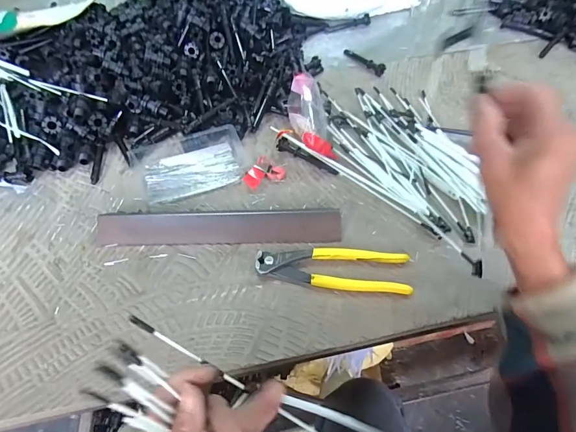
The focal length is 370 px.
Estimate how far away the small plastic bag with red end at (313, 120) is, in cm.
51.5
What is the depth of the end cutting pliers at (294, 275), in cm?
39.9
